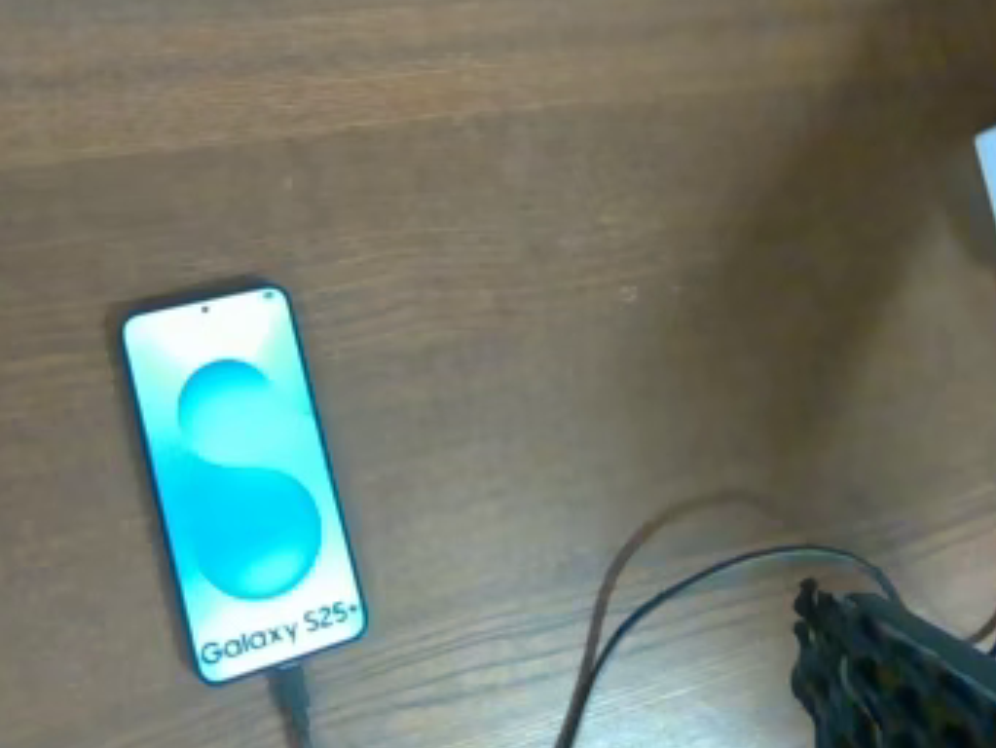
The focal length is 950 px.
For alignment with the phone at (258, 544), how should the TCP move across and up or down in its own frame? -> Go 5.5 cm left and 19.8 cm down.
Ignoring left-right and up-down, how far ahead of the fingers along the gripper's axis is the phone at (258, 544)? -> Around 24.5 cm forward.
